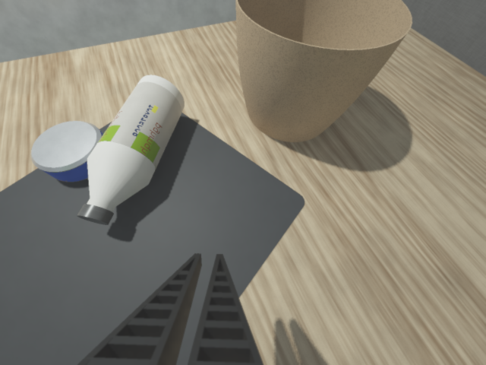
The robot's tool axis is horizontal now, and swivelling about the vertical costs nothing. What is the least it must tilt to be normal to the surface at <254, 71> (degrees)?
5

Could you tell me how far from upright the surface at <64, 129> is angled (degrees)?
90

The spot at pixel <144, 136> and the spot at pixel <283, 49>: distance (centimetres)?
18.0

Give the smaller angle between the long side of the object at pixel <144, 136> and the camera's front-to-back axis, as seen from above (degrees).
6

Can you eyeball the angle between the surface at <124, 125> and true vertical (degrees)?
89

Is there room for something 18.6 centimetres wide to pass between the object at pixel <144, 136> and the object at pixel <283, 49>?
No

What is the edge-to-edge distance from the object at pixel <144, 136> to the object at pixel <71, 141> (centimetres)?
1.3

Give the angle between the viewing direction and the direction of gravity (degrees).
28

